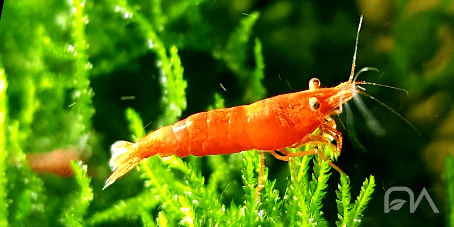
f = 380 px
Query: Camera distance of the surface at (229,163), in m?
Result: Maybe 0.045 m.
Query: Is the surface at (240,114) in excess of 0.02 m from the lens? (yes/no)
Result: Yes
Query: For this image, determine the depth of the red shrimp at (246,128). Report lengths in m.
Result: The depth is 0.035 m.
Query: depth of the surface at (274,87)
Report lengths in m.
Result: Roughly 0.044 m.
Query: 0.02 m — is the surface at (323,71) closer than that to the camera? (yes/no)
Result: No
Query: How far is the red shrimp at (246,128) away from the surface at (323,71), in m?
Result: 0.013 m
